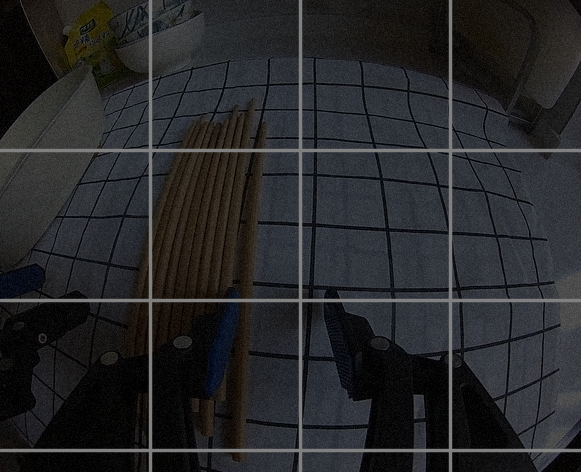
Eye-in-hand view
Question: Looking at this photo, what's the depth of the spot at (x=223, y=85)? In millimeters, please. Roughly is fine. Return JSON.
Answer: {"answer_mm": 223}

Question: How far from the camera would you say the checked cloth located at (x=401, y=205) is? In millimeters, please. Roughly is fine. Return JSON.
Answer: {"answer_mm": 158}

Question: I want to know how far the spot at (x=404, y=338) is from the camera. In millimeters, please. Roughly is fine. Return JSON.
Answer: {"answer_mm": 120}

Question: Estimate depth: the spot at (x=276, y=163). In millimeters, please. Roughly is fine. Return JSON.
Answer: {"answer_mm": 178}

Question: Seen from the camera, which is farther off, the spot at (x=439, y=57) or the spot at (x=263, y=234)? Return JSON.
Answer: {"answer": "spot at (x=439, y=57)"}

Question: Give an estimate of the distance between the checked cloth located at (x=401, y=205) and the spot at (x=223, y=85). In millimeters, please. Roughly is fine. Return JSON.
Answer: {"answer_mm": 212}

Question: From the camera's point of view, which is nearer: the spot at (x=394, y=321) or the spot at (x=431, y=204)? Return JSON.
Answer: {"answer": "spot at (x=394, y=321)"}

